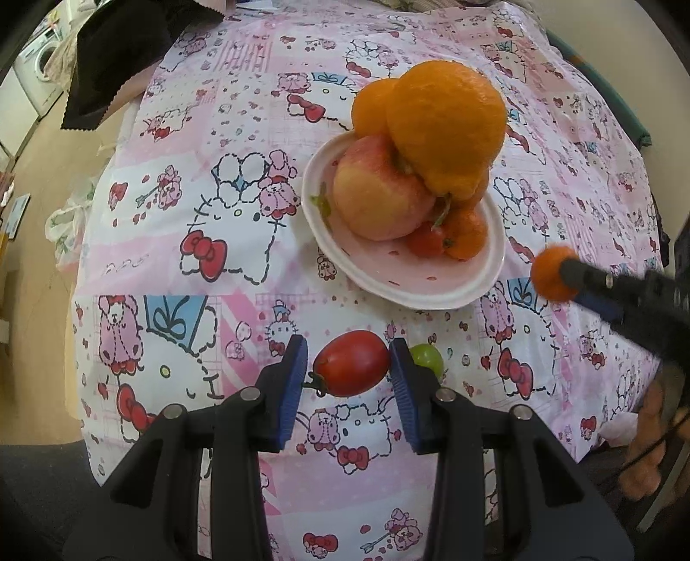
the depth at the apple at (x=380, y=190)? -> 167 mm.
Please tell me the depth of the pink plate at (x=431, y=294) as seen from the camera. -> 200 mm.
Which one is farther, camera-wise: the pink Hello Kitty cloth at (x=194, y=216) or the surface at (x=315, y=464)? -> The pink Hello Kitty cloth at (x=194, y=216).
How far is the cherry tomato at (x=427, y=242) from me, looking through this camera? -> 208 mm.
